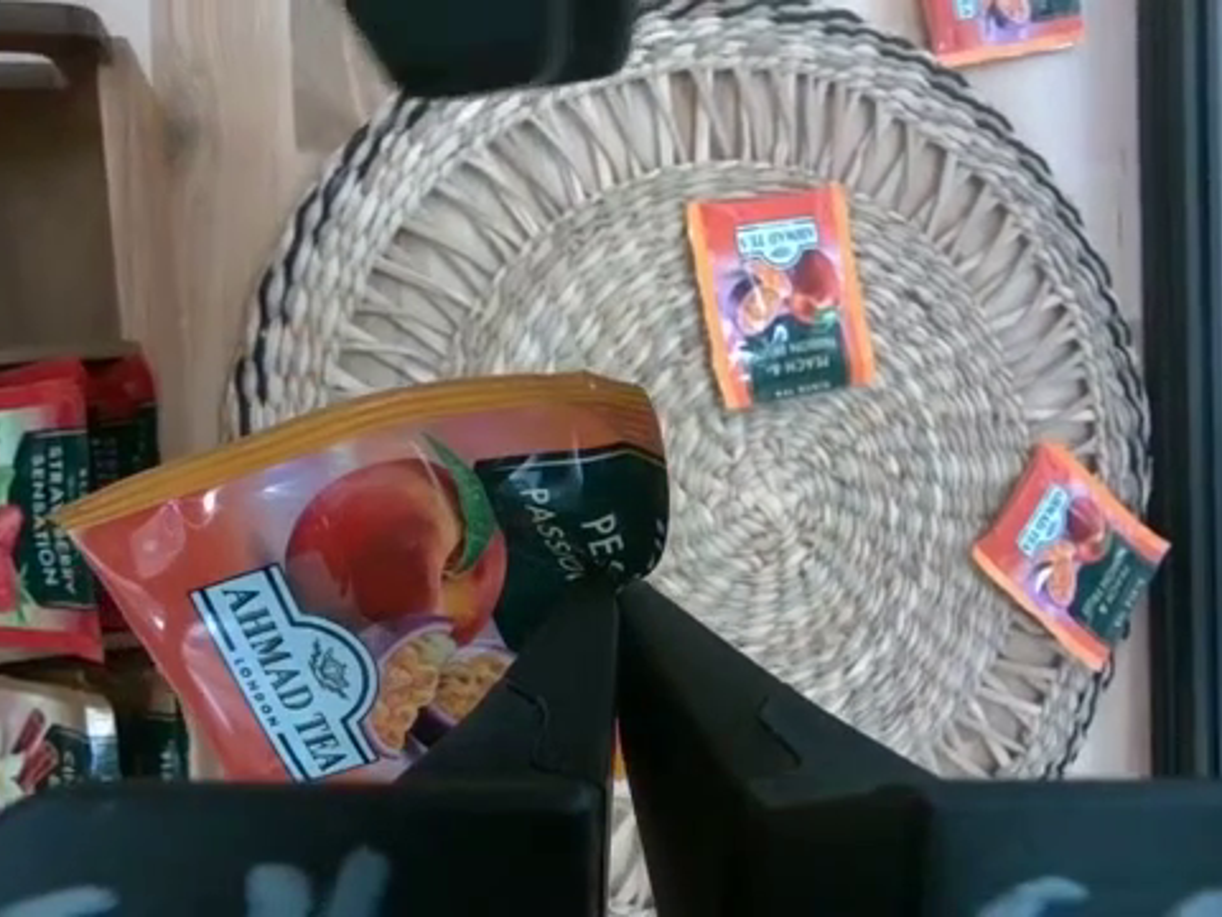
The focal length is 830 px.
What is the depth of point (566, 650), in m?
0.083
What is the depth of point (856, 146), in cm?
32.2
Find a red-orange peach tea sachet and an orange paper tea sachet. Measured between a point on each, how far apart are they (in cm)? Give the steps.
Red-orange peach tea sachet: at (334, 561), depth ≈ 11.2 cm
Orange paper tea sachet: at (780, 296), depth ≈ 30.7 cm
Offset across the image ≈ 14.1 cm
Depth offset = 30.7 - 11.2 = 19.5 cm
Straight-line distance = √(offset across the image² + depth offset²) = √(14.1² + 19.5²) = 24.1 cm
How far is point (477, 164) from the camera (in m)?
0.284
